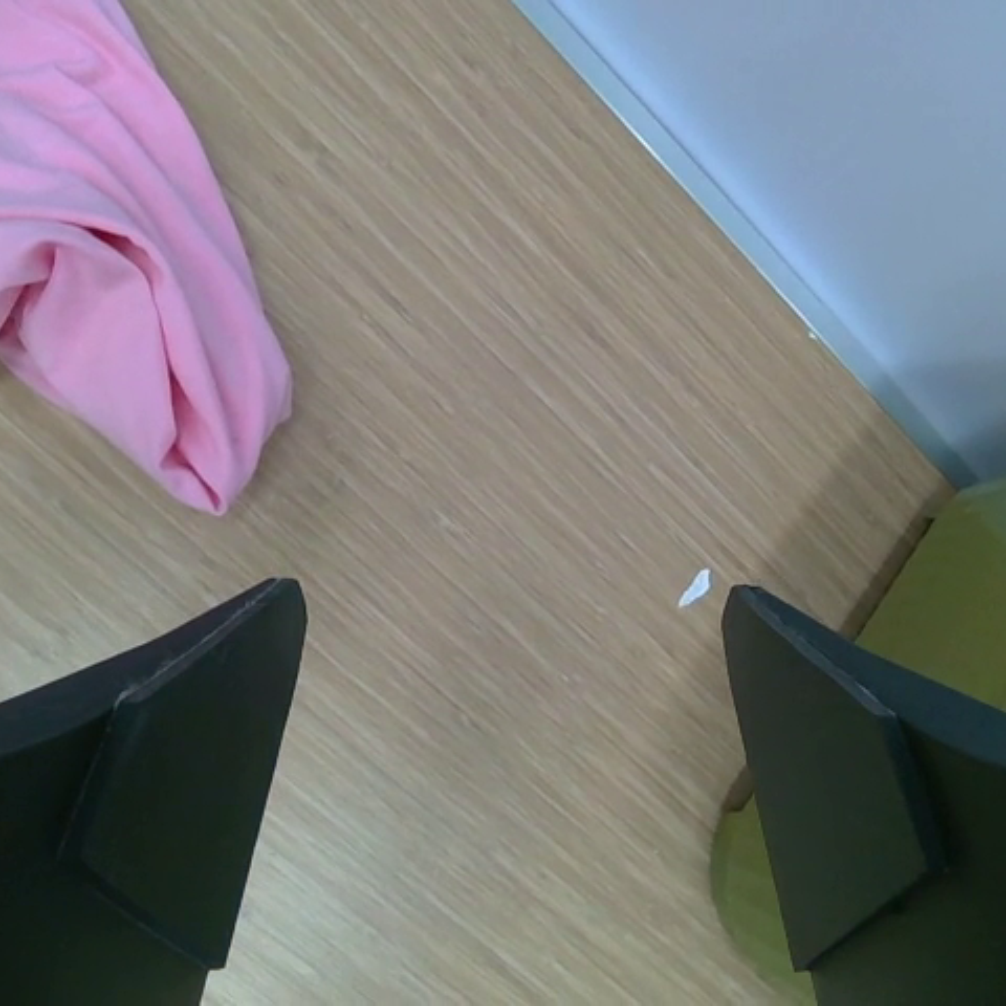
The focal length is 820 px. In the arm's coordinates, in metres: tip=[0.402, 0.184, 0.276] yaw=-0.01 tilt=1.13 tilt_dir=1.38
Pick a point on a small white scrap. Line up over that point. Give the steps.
Small white scrap: at (698, 587)
Where the gripper would land: (312, 650)
Offset right in the picture ≈ 0.212 m
Offset up in the picture ≈ 0.040 m
Picture right, in the arm's axes = (cos(yaw), sin(yaw)) = (cos(-0.01), sin(-0.01)) = (1.000, -0.010)
Picture up, in the arm's axes = (-sin(yaw), cos(yaw)) = (0.010, 1.000)
Move = offset right × picture right + offset up × picture up = 0.212 × (1.000, -0.010) + 0.040 × (0.010, 1.000) = (0.212, 0.038) m
Target = tip + move = (0.402, 0.184) + (0.212, 0.038) = (0.614, 0.222) m
Distance to move = √(0.212² + 0.038²) = 0.215 m
Lined up before the move (within 0.02 m)? 0.215 ≥ 0.02, so no
